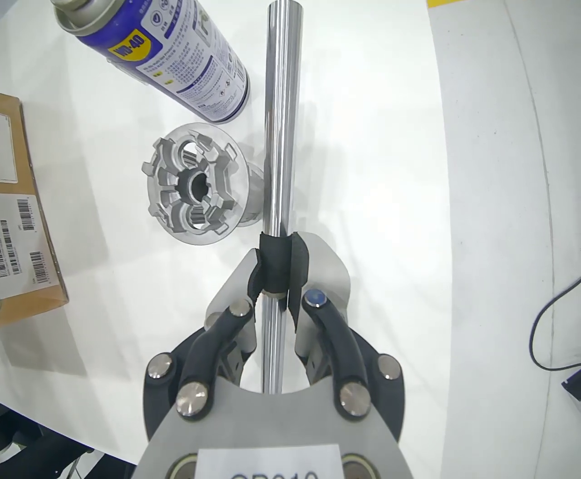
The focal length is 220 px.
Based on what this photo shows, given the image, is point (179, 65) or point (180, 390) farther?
point (179, 65)

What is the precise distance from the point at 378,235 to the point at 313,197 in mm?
48

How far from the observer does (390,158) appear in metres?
0.129

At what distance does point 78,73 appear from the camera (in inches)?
6.99

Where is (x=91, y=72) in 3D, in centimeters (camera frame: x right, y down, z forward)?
(-17.0, -15.4, 17.4)

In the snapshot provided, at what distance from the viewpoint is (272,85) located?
89mm

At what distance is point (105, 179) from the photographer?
0.192 meters

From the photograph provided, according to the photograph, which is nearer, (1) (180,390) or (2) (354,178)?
(1) (180,390)

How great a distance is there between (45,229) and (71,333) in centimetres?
12.0

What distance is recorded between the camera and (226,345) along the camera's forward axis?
0.072 m

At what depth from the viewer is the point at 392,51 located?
4.65 inches

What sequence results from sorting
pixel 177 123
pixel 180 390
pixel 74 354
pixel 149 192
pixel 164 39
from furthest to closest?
pixel 74 354 → pixel 177 123 → pixel 149 192 → pixel 164 39 → pixel 180 390

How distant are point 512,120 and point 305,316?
2.718 feet

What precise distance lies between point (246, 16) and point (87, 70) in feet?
0.508

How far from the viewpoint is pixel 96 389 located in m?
0.250

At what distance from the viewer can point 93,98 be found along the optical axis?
0.179 meters

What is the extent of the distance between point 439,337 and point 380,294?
44 mm

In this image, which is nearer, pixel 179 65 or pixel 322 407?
pixel 322 407

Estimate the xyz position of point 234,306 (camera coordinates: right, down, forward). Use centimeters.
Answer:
(-1.8, 2.3, 8.2)

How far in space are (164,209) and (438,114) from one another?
15.9 cm

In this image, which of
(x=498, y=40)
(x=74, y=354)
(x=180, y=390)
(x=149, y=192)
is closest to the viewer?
(x=180, y=390)

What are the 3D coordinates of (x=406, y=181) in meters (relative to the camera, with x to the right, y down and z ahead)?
(0.073, -0.038, 0.129)

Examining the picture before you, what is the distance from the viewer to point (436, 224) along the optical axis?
0.128 meters
